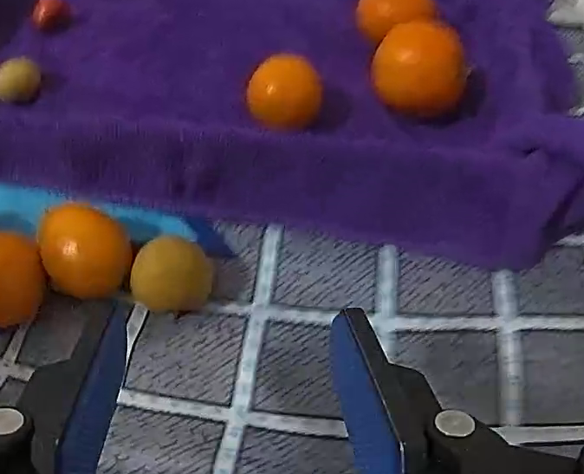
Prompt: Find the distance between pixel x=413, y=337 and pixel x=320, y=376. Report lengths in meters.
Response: 0.03m

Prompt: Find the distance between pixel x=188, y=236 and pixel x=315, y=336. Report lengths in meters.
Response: 0.06m

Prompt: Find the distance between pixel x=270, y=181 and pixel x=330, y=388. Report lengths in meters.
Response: 0.07m

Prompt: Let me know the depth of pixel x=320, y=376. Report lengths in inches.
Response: 7in

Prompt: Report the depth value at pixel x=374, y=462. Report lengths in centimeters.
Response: 8cm

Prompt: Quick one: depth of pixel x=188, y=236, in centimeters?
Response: 20cm

